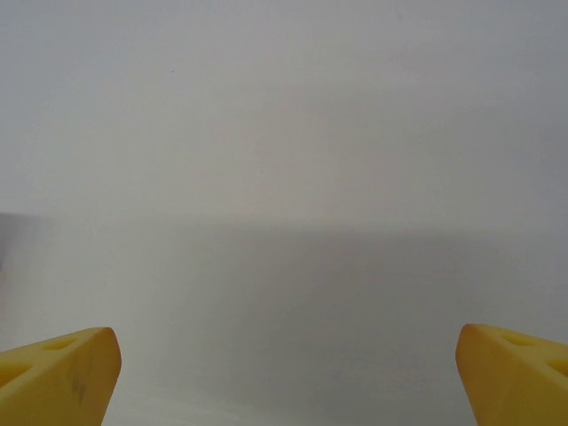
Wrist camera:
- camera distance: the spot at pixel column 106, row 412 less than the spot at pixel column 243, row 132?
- Yes.
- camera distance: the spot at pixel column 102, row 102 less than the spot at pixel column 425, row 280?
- No.
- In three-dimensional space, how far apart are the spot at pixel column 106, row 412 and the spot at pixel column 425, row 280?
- Approximately 5.8 in.
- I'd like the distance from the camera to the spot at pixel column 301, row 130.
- Approximately 7.9 in.
